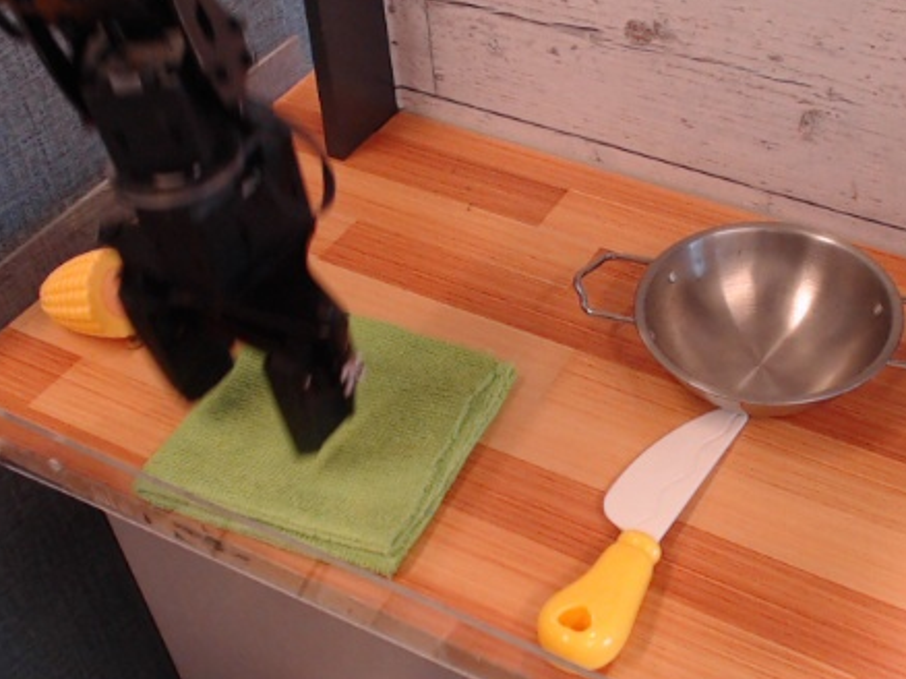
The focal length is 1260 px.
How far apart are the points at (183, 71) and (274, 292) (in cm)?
7.8
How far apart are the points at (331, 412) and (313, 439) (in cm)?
1.5
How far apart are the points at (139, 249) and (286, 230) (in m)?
0.05
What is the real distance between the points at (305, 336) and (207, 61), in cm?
9.3
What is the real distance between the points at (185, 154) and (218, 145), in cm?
1.4
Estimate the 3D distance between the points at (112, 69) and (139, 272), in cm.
9.6
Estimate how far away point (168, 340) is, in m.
0.44
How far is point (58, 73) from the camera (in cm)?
34.6
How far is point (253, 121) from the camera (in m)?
0.39
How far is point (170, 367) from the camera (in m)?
0.45
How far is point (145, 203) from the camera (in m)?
0.37
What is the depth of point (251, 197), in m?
0.39
